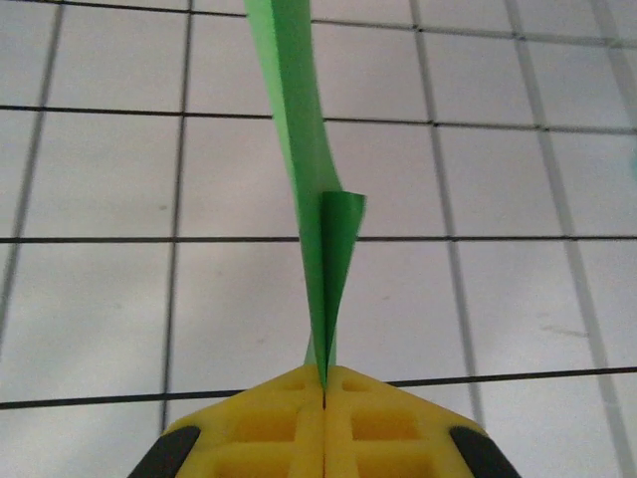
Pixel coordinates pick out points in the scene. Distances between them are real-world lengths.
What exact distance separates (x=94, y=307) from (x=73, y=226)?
0.189 ft

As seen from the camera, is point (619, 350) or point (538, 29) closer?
point (619, 350)

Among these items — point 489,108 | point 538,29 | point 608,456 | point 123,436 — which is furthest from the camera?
point 538,29

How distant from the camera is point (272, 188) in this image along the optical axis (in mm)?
288

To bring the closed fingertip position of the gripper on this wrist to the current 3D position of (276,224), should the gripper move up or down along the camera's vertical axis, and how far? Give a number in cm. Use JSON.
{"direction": "up", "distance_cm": 4.6}

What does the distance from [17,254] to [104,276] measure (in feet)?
0.186

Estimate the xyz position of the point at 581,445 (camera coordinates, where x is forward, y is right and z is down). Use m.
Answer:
(0.261, 0.177, 0.137)

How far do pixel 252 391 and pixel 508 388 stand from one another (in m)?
0.248

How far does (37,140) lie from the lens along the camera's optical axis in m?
0.276

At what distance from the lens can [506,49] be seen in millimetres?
361

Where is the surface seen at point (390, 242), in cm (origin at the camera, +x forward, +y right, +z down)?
(28.8, 5.4, 0.1)

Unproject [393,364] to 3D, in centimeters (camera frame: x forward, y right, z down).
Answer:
(26.1, 5.1, 8.2)

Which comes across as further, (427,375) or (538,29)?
(538,29)

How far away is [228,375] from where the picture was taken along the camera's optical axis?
24.6cm

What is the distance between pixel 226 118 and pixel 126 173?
84 mm

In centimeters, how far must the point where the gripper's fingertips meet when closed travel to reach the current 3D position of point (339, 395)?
2.0

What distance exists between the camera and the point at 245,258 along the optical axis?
27.0 cm

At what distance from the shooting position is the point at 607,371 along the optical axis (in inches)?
11.11

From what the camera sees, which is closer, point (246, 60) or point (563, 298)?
point (563, 298)

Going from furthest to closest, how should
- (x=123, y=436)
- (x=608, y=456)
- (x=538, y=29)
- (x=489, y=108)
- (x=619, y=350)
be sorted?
1. (x=538, y=29)
2. (x=489, y=108)
3. (x=619, y=350)
4. (x=608, y=456)
5. (x=123, y=436)

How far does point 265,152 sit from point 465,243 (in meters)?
0.165

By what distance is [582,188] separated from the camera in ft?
1.064

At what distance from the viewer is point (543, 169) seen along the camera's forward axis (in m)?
0.325

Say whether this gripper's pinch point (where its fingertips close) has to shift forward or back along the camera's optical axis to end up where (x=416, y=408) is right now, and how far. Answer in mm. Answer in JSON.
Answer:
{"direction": "back", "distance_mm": 24}

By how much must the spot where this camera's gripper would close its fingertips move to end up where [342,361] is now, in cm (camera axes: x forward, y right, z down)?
(16.3, 1.6, 4.5)

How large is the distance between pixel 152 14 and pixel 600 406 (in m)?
0.452

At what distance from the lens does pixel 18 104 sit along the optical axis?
283 millimetres
